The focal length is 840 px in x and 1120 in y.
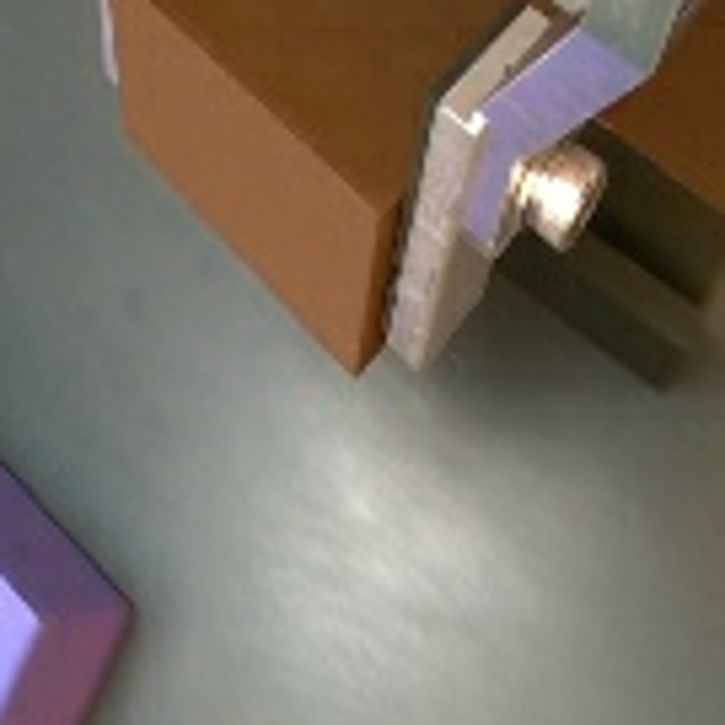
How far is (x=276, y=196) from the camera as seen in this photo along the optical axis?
0.467 feet

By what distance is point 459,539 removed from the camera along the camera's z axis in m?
0.230

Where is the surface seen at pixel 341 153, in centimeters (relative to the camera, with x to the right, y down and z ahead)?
(-0.4, -2.5, 13.3)

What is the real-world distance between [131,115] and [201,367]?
9.4cm

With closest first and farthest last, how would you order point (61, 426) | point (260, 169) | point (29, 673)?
point (260, 169) → point (29, 673) → point (61, 426)

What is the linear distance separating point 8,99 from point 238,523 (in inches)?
5.54

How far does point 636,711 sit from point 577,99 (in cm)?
14.3

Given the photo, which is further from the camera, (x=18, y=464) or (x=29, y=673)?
(x=18, y=464)

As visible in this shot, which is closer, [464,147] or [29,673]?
[464,147]

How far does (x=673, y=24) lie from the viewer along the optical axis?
3.96 inches

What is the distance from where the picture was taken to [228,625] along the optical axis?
0.784 ft

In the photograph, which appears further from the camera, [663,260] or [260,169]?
[663,260]

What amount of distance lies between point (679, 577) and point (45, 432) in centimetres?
18.3

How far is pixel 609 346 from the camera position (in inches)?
8.53

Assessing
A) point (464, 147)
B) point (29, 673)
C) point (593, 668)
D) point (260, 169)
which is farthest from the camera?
point (593, 668)

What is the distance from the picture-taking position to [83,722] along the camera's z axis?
0.244 m

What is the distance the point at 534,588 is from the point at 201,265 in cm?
11.7

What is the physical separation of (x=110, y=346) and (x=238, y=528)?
0.061 m

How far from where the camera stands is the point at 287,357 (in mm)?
245

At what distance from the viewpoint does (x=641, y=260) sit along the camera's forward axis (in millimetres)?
224

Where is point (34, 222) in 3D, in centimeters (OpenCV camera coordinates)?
(-11.0, -3.5, 26.9)

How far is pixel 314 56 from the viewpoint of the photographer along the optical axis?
0.142 m

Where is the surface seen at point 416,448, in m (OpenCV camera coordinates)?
(0.014, 0.017, 0.235)
